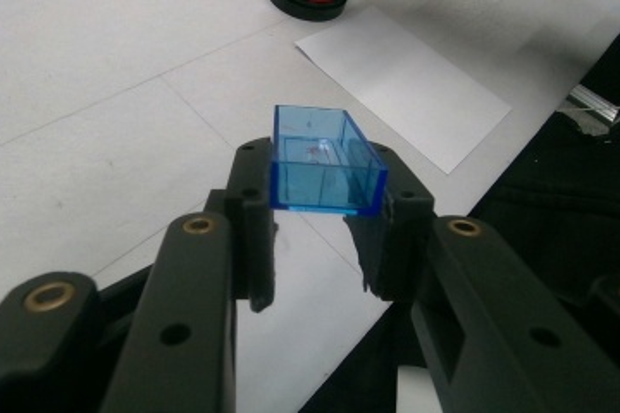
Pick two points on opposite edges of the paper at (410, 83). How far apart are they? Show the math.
True size ~ 14.7 cm
Endpoints: (339, 24), (480, 142)
Size in pixels = sqrt((480 - 339)**2 + (142 - 24)**2) = 184 px
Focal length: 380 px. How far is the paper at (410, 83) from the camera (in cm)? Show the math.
Distance = focal length * true size / size in pixels = 380 * 14.7 / 184 = 30.4 cm
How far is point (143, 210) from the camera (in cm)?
19.5
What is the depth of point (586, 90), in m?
1.34
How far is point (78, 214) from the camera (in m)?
0.19
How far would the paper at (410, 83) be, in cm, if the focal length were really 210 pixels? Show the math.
Distance = focal length * true size / size in pixels = 210 * 14.7 / 184 = 16.8 cm
